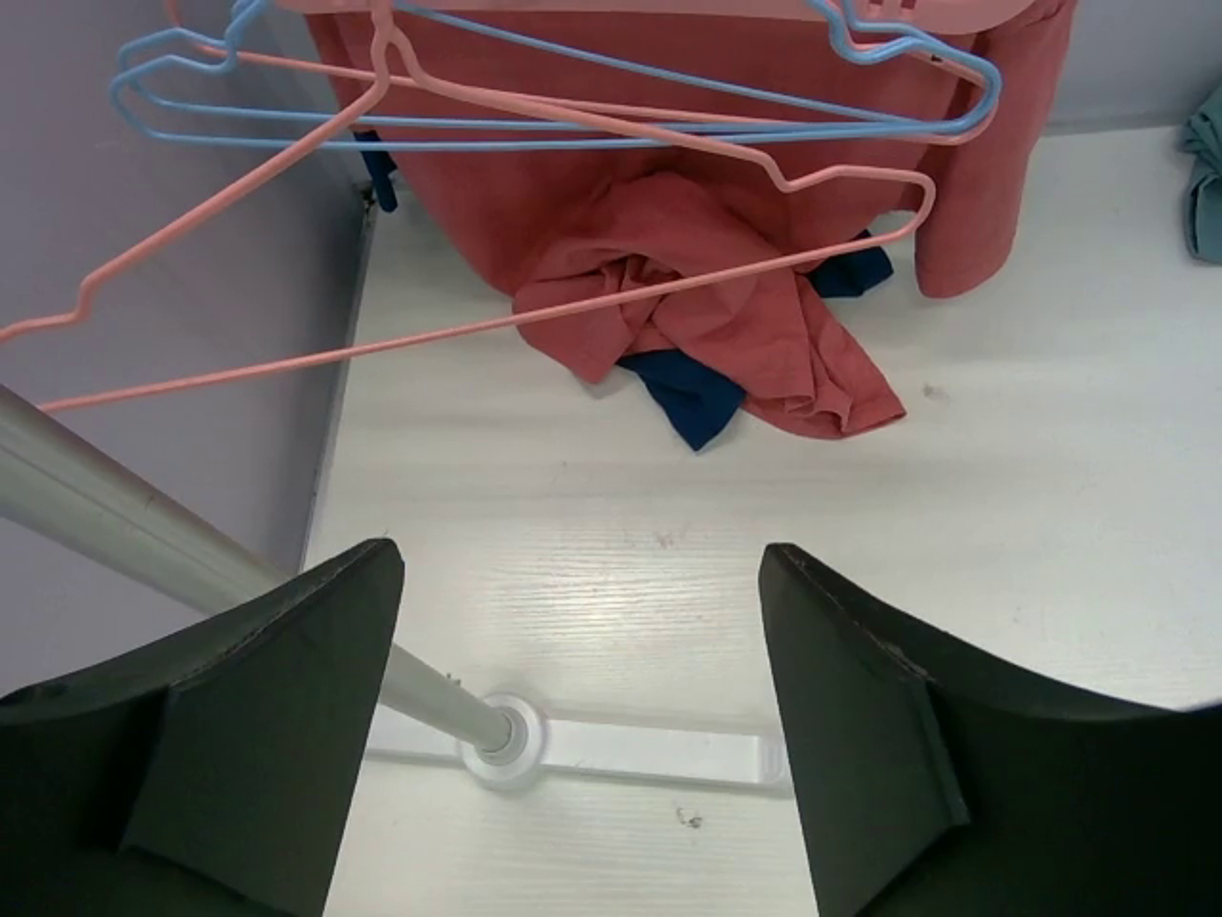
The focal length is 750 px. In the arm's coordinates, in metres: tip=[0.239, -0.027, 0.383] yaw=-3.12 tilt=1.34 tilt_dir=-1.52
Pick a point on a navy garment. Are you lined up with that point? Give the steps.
Navy garment: at (692, 392)
Spot straight below the gripper: (665, 747)
Error right in the image: about 0.029 m
Error up in the image: about 0.254 m
Image right, in the arm's axes = (cos(yaw), sin(yaw)) = (cos(-3.12), sin(-3.12)) = (-1.000, -0.022)
Image up, in the arm's axes = (-sin(yaw), cos(yaw)) = (0.022, -1.000)
Move = error right * image right + error up * image up = 0.029 * (-1.000, -0.022) + 0.254 * (0.022, -1.000) = (-0.023, -0.255) m
Target = tip + move = (0.239, -0.027) + (-0.023, -0.255) = (0.216, -0.282) m
Length of the move = sqrt((-0.023)^2 + (-0.255)^2) = 0.256 m
Lined up (within 0.02 m)? 0.256 >= 0.02, so no
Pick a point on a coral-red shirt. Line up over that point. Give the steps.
Coral-red shirt: at (707, 287)
Spot straight below the gripper: (665, 747)
Error right in the image: about 0.043 m
Error up in the image: about 0.312 m
Image right, in the arm's axes = (cos(yaw), sin(yaw)) = (cos(-3.12), sin(-3.12)) = (-1.000, -0.022)
Image up, in the arm's axes = (-sin(yaw), cos(yaw)) = (0.022, -1.000)
Move = error right * image right + error up * image up = 0.043 * (-1.000, -0.022) + 0.312 * (0.022, -1.000) = (-0.036, -0.313) m
Target = tip + move = (0.239, -0.027) + (-0.036, -0.313) = (0.203, -0.340) m
Length of the move = sqrt((-0.036)^2 + (-0.313)^2) = 0.315 m
Lined up before moving (within 0.02 m)? 0.315 >= 0.02, so no
